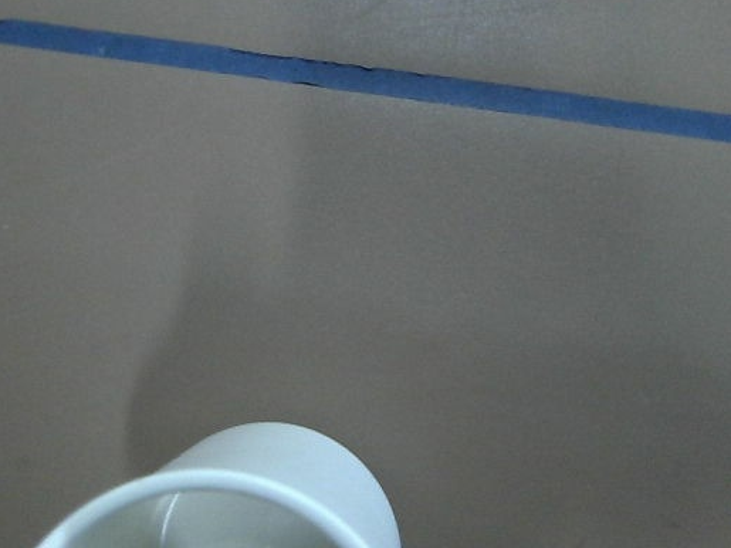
The distance between the lens and the spot at pixel x=547, y=331 is 9 inches.
Measured from the camera, the spot at pixel x=166, y=24 is 9 inches away.
The spot at pixel x=90, y=16 is at a depth of 9 inches.
Along the camera's viewing axis, the spot at pixel x=601, y=178 is 9 inches out.
